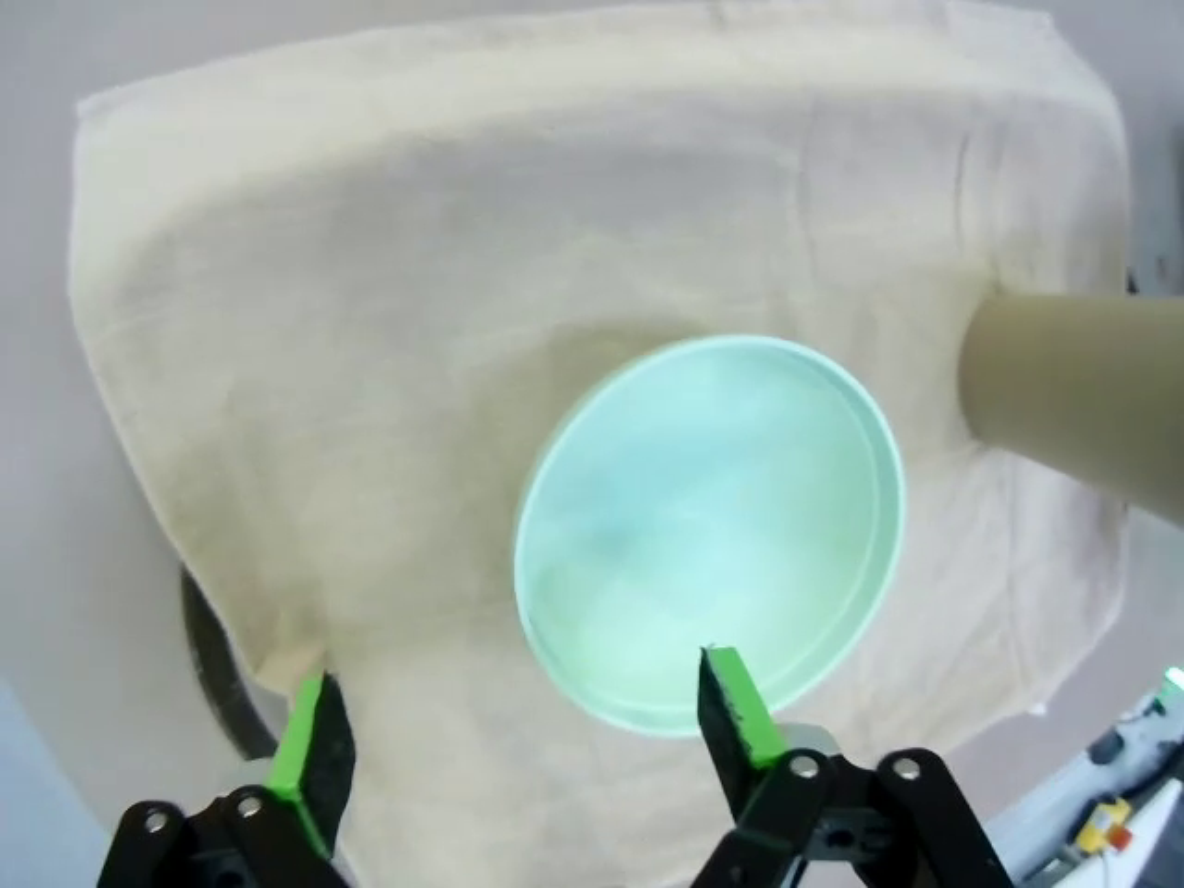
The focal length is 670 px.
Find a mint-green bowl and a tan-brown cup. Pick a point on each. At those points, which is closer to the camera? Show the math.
Mint-green bowl: at (713, 537), depth ≈ 21.7 cm
Tan-brown cup: at (1073, 396), depth ≈ 18.0 cm
Compare the depths: 18.0 < 21.7
Answer: tan-brown cup
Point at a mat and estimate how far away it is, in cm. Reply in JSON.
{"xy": [372, 278], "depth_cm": 18.1}
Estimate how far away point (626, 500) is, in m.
0.206
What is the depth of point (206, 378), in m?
0.169
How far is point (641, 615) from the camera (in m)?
0.209
